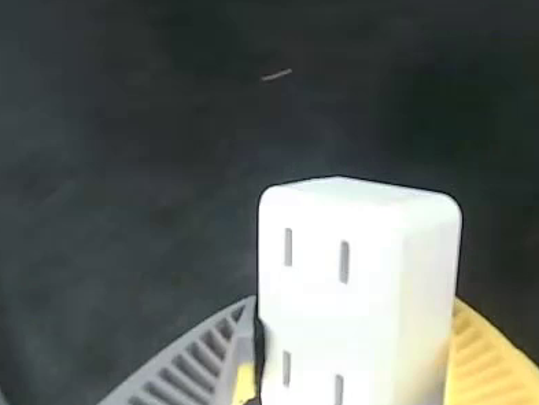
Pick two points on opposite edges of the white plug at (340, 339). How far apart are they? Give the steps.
Physical span: about 3.6 cm
Edges: (266, 339), (447, 339)
Span in the image = 447 - 266 = 181 px
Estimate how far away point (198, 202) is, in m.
0.16
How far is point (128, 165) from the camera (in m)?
0.16
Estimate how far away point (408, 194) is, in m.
0.12
